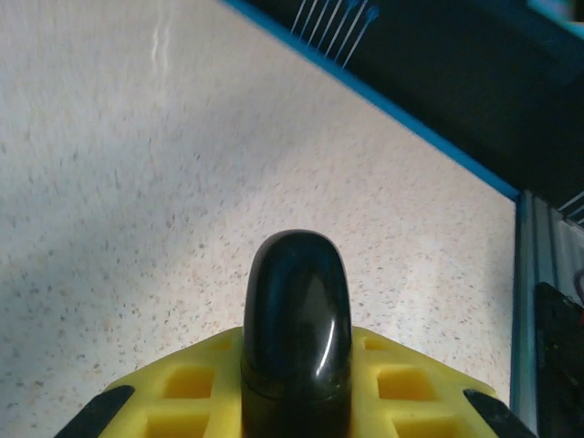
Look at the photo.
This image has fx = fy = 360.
In the depth comparison of the point at (355, 69) and the point at (233, 109), the closer one is the point at (233, 109).
In terms of distance to the camera, between the point at (578, 201) and the point at (171, 297) the larger belongs to the point at (578, 201).
The camera is separated from the point at (364, 351) by 7 cm.
The z-distance from the camera to the point at (18, 318) is 21 cm.
